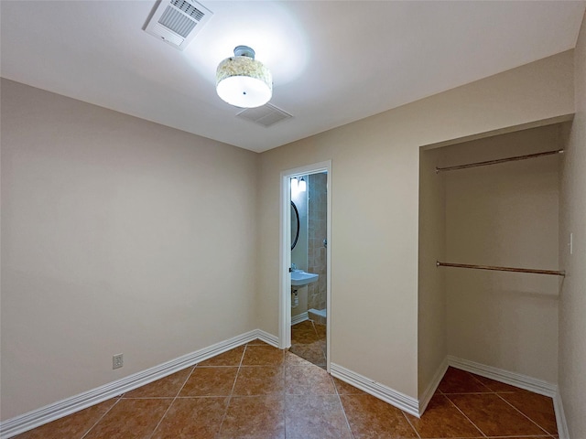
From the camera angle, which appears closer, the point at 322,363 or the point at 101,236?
the point at 101,236

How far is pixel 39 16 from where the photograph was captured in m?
1.23

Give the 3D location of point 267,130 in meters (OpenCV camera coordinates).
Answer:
(-0.26, -0.93, 2.61)

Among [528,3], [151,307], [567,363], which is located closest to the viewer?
[528,3]

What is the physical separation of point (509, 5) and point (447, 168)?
1.22 metres

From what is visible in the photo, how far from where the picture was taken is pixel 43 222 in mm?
1870

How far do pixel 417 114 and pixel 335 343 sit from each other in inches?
86.2

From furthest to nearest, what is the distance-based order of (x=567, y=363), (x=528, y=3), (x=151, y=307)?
(x=151, y=307) → (x=567, y=363) → (x=528, y=3)

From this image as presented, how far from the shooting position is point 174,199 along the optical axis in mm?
2596

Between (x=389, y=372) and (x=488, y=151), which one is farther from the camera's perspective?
(x=488, y=151)

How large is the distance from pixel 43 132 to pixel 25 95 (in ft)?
0.84

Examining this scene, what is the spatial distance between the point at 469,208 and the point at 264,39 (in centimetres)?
248

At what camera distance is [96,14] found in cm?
121

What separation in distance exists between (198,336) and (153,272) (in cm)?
90

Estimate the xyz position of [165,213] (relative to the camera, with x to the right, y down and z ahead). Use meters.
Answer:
(-1.29, -0.06, 2.53)

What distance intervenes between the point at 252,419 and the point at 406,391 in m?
1.23

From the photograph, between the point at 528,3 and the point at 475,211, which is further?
the point at 475,211

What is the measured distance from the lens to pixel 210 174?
114 inches

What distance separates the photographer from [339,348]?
2445 millimetres

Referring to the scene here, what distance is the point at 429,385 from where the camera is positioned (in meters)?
2.16

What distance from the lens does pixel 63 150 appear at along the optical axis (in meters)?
1.96

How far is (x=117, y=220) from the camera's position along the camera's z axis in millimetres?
2225

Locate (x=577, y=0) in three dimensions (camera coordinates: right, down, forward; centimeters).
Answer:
(126, -97, 111)
